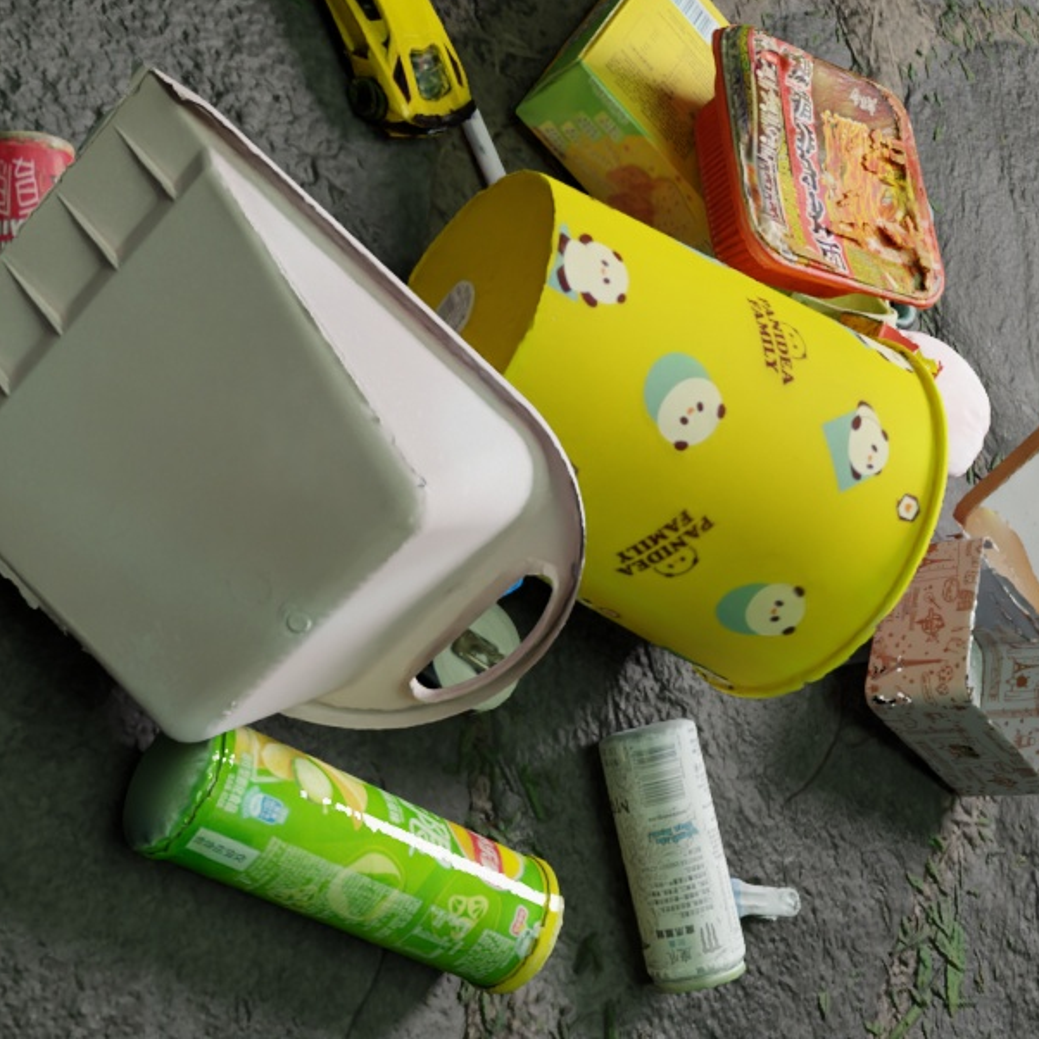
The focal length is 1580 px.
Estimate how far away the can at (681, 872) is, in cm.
91.6
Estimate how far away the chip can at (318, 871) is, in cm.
76.1
